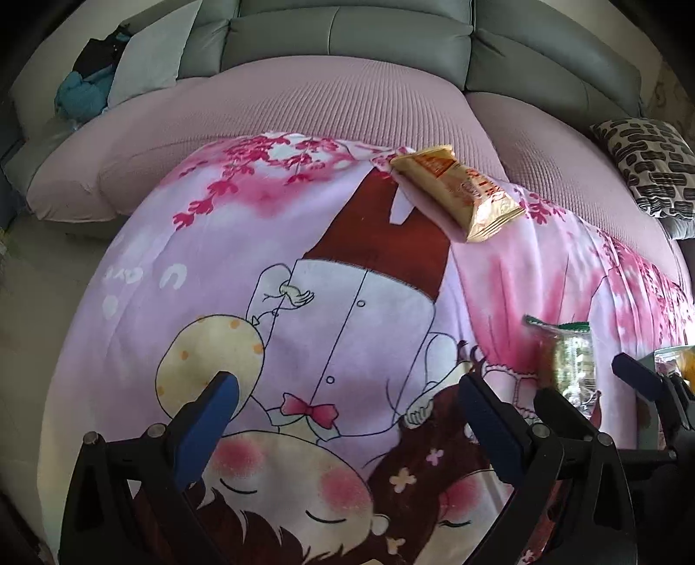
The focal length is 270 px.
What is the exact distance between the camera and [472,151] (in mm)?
285

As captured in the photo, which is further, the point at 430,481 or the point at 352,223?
the point at 352,223

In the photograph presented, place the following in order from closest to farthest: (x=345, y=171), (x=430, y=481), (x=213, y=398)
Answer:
(x=213, y=398) < (x=430, y=481) < (x=345, y=171)

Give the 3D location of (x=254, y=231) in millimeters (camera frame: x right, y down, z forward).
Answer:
(-61, -44, 165)

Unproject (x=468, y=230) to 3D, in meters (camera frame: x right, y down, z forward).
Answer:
(0.084, -0.047, 0.165)

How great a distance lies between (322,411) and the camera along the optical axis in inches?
4.60

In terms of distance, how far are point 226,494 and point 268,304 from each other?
0.342ft

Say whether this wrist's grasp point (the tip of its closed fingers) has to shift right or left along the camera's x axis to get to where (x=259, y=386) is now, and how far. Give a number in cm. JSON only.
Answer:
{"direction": "left", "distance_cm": 4.1}

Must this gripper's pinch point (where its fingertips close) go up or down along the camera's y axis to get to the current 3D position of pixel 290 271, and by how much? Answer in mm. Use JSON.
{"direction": "up", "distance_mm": 50}

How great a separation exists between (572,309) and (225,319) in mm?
252

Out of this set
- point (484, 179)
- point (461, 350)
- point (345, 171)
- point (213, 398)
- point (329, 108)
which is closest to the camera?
point (213, 398)

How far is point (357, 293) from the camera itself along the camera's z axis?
0.474ft

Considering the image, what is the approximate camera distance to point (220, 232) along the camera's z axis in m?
0.16

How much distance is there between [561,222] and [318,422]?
0.29 metres

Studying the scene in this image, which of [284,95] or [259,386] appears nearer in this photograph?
[259,386]

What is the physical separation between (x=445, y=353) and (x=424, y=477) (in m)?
0.07

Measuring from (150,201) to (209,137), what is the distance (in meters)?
0.17

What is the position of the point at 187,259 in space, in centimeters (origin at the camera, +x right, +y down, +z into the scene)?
(-10.5, -2.6, 15.3)

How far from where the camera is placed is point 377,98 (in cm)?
32.7

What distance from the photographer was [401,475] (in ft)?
0.36

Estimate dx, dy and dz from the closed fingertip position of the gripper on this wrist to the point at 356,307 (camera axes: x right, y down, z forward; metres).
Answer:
(0.006, -0.030, 0.010)

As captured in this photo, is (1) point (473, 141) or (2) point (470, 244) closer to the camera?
(2) point (470, 244)

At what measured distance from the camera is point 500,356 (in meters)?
0.14

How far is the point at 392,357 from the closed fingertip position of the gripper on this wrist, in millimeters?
24

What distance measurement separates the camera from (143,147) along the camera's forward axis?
1.014 feet

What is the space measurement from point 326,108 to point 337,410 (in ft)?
1.18

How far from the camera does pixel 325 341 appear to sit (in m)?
0.13
